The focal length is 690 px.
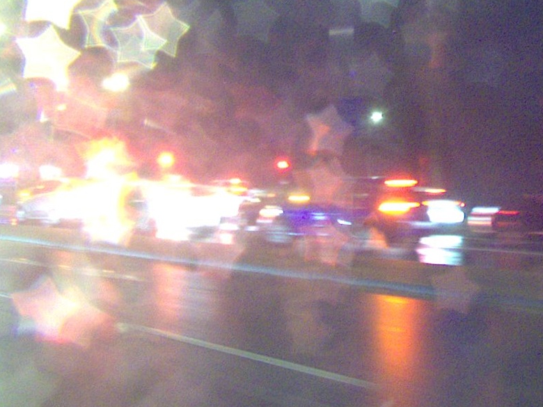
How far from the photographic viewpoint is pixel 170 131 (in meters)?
46.2

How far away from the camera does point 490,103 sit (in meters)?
28.8

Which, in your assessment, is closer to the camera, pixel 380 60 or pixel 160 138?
pixel 380 60

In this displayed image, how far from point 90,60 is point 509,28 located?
25029 millimetres

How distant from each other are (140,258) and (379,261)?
5098mm

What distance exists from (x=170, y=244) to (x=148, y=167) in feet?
104

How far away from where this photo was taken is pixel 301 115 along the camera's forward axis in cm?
4809

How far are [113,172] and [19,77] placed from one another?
23991mm

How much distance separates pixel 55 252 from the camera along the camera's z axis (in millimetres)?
15825

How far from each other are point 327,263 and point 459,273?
96.6 inches

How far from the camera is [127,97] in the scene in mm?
43387

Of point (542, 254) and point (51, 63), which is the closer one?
point (542, 254)

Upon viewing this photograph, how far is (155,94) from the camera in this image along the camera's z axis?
4346 centimetres

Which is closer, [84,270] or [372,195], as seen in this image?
[84,270]

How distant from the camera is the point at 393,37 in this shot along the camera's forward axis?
30710 millimetres

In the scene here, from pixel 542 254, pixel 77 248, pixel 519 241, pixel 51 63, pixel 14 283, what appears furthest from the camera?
pixel 51 63

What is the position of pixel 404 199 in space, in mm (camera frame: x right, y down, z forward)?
(2650, -78, 13555)

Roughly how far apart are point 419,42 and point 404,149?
26.0 m

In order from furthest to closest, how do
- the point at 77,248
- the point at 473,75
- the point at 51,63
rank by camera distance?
the point at 51,63
the point at 473,75
the point at 77,248

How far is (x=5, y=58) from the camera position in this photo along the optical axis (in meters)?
30.1

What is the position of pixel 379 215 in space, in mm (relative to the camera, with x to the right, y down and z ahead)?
(2135, 229, 13509)

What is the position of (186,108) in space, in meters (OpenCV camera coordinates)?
(-5.09, -5.75, 43.65)

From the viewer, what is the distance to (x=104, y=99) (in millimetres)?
42761
